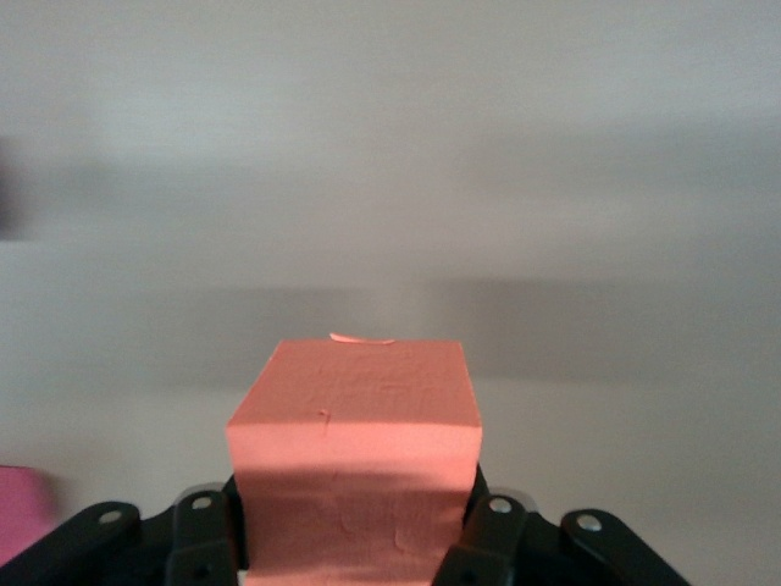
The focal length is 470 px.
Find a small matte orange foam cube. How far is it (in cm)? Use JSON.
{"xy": [356, 434], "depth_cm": 11.5}
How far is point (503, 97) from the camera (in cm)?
23.2
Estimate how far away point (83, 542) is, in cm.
9.7
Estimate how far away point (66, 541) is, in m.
0.097
